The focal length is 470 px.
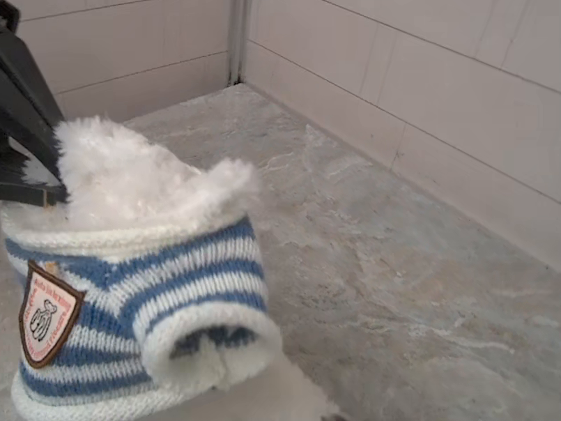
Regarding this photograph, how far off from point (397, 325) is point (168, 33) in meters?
0.636

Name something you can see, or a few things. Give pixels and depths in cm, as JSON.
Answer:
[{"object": "shirt", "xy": [136, 300], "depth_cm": 16.0}]

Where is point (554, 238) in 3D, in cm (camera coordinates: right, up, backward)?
(36.1, -3.4, -68.6)

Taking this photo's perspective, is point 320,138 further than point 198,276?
Yes

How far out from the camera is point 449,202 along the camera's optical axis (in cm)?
78.0

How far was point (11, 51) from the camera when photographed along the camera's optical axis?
188mm

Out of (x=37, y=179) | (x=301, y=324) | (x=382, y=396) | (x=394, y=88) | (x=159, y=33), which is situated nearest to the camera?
(x=37, y=179)

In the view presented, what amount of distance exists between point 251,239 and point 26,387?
0.112 meters

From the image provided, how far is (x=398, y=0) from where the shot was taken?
28.55 inches

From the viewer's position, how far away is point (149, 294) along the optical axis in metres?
0.160

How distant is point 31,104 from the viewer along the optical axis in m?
0.182

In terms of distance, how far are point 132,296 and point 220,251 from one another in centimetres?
3.4

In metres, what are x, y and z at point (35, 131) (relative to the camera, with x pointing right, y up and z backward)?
(-0.100, 0.030, -0.179)

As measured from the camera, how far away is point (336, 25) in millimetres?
820

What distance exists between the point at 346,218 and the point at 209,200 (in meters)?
0.523

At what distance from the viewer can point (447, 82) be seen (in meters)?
0.717

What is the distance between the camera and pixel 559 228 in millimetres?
678

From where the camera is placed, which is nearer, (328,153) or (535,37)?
(535,37)
